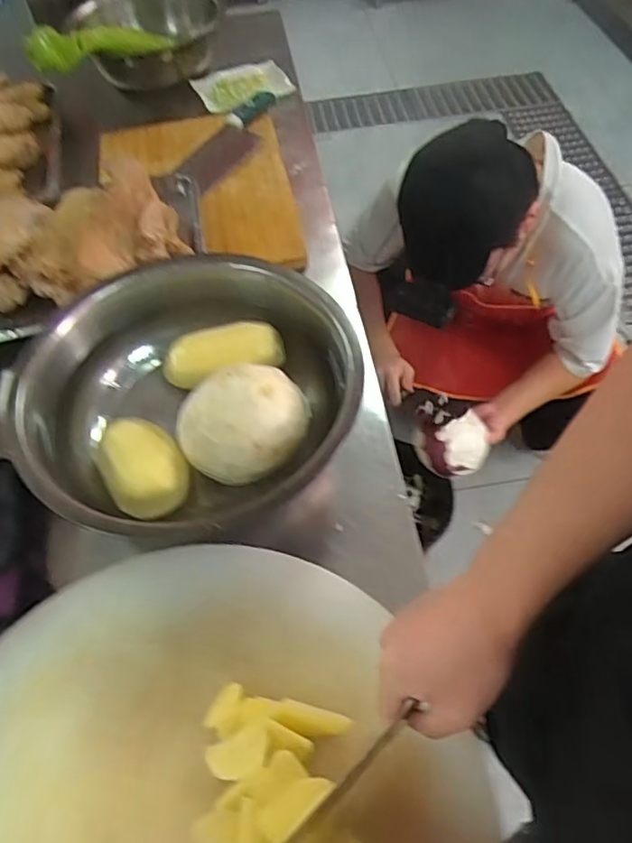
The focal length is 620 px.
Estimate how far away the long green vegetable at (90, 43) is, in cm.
102.2
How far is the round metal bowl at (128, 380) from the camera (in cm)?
66.1
